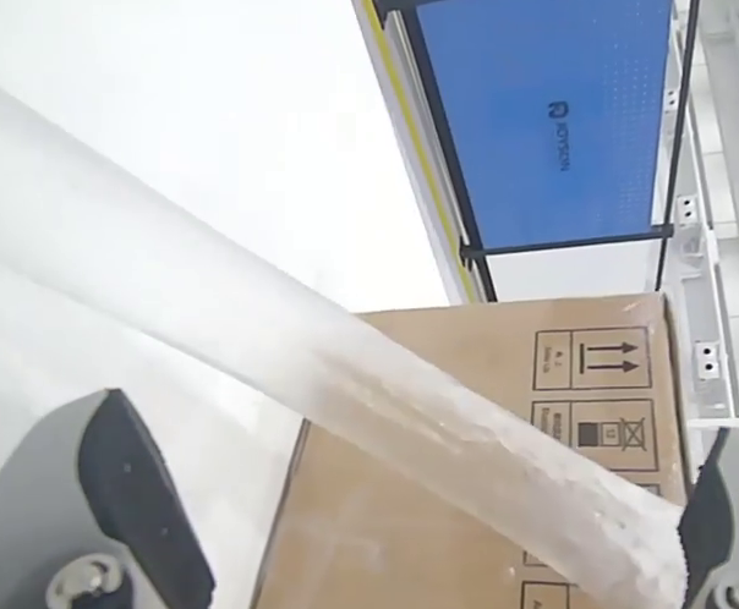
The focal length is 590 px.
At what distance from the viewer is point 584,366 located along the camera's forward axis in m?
0.243

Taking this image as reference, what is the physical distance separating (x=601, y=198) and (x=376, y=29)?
4.435ft

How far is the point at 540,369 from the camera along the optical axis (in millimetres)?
249

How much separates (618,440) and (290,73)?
0.263 m

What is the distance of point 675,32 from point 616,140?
1.502 feet

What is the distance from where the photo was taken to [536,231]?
3179 millimetres

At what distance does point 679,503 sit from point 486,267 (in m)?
3.323

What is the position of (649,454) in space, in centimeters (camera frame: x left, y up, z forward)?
(-10.6, -5.6, 20.7)

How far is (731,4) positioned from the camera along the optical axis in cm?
635.3

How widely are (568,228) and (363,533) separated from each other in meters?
3.113

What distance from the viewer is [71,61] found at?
18.6 centimetres

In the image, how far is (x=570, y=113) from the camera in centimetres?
259.7

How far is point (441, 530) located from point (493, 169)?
9.341 ft

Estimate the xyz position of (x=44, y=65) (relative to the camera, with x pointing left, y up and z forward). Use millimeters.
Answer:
(88, 65, 177)

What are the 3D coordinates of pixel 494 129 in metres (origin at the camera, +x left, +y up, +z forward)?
(-0.564, 0.780, 2.736)

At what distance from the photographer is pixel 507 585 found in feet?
0.622

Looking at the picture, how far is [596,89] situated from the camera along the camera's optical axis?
2.491m

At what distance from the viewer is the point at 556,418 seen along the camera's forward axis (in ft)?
0.753
